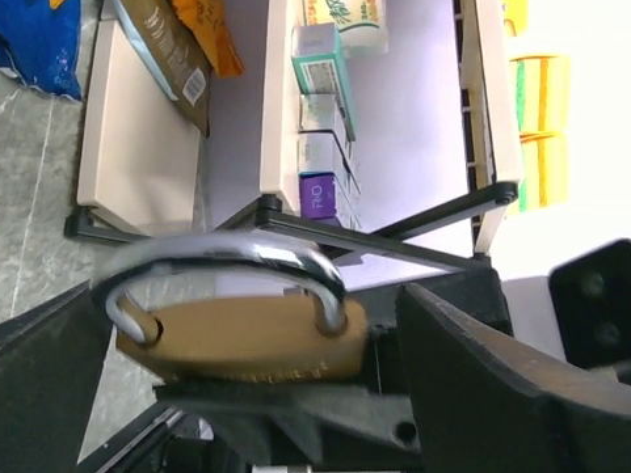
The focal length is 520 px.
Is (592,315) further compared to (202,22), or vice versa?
(202,22)

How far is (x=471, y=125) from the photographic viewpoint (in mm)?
660

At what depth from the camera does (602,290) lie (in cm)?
18.9

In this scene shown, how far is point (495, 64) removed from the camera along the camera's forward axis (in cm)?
45.8

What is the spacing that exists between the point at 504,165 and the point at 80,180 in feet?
1.325

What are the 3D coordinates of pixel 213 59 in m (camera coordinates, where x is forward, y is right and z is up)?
(0.761, -0.155, 0.268)

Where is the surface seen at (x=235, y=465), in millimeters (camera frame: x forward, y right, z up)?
(629, -99, -283)

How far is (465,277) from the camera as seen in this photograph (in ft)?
0.636

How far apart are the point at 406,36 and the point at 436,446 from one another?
83.0 centimetres

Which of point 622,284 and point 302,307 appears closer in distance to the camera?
point 302,307

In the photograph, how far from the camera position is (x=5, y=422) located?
0.086 metres

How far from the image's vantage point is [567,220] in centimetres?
84.2

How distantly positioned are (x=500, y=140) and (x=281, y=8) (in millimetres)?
262

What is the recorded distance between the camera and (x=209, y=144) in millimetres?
880

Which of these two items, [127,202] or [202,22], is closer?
[127,202]

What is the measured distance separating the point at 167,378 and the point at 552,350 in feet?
0.474

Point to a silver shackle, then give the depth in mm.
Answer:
(223, 254), 99 mm

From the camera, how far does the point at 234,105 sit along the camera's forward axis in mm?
864
